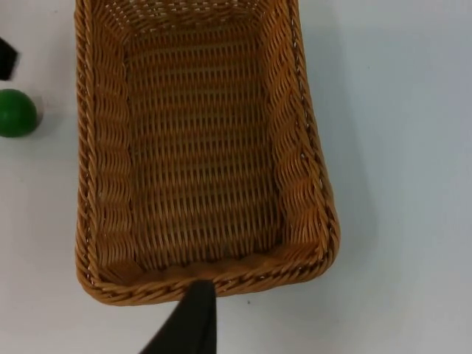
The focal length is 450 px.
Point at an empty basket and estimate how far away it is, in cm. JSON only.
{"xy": [91, 184], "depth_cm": 34.2}
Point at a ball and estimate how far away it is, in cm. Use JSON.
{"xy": [16, 112], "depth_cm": 40.2}
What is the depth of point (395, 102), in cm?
44.0
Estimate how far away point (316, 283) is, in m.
0.38
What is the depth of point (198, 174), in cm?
41.0
